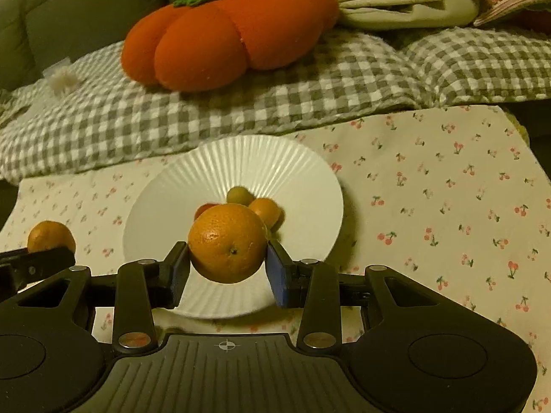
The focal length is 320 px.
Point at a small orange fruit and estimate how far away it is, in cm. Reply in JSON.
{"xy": [273, 211], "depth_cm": 28.4}
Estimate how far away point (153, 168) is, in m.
0.431
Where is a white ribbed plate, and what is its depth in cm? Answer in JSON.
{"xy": [280, 168], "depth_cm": 32.5}
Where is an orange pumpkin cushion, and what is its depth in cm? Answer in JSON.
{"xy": [200, 46], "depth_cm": 37.3}
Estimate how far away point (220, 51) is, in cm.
37.1
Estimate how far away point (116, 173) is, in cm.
45.4
